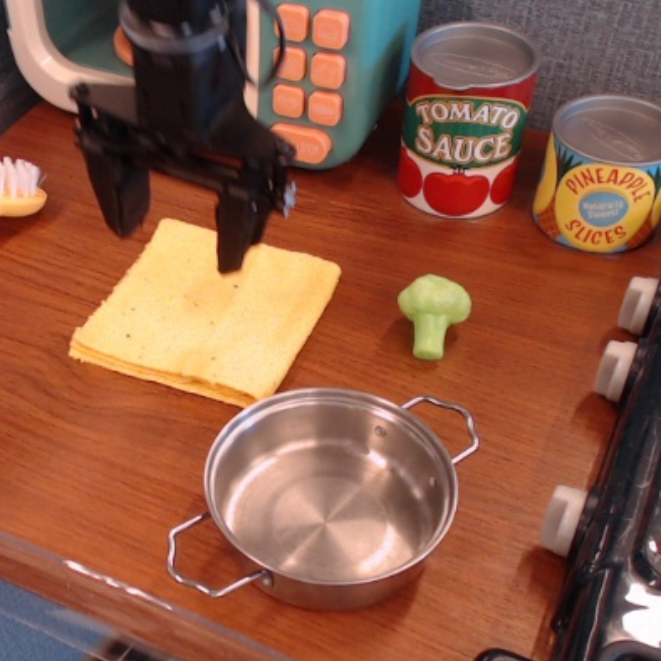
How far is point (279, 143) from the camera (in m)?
0.406
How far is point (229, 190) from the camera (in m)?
0.413
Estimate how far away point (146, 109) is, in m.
0.407
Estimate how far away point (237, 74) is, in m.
0.420
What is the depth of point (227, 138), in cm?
40.8
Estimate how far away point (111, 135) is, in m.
0.434
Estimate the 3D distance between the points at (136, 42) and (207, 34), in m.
0.026
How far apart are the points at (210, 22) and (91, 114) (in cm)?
8.1
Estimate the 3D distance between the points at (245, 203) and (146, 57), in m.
0.068
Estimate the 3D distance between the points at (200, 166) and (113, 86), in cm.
5.2
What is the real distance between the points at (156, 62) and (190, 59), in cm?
1.5
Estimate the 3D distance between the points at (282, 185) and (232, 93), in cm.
4.5
